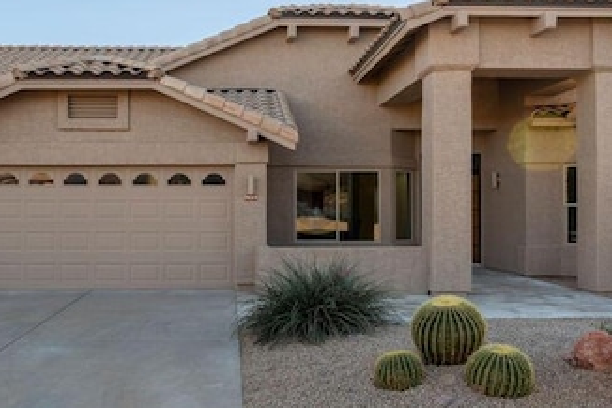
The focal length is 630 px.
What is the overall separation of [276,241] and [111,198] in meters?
4.22

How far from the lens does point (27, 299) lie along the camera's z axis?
1097cm

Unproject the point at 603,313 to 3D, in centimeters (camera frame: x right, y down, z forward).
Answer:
(436, 162, 998)

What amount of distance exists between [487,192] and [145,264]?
8.69 meters

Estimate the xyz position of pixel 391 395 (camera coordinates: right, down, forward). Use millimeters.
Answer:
(732, 1689, 5702)

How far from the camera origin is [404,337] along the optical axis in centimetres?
790

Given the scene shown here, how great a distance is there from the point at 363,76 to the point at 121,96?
5.74 meters

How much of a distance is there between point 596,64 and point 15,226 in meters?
11.4

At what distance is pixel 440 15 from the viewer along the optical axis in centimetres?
1110

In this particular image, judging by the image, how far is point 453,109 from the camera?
455 inches

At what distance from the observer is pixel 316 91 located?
1562cm

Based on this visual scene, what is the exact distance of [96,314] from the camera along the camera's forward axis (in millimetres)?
9659

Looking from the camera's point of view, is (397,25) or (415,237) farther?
(415,237)

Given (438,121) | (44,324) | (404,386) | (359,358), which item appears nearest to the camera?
(404,386)

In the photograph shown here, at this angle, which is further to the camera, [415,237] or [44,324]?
[415,237]

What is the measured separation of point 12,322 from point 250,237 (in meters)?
4.86

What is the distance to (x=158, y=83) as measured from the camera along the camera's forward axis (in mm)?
12051

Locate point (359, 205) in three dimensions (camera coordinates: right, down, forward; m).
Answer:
(1.24, 0.04, 15.55)

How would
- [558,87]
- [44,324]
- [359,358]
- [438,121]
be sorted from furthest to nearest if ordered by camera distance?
[558,87]
[438,121]
[44,324]
[359,358]

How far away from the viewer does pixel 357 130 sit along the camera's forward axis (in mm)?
15591

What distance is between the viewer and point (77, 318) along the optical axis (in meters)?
9.34

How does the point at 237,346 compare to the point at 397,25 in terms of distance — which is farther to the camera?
the point at 397,25

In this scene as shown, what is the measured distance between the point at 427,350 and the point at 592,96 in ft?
25.8
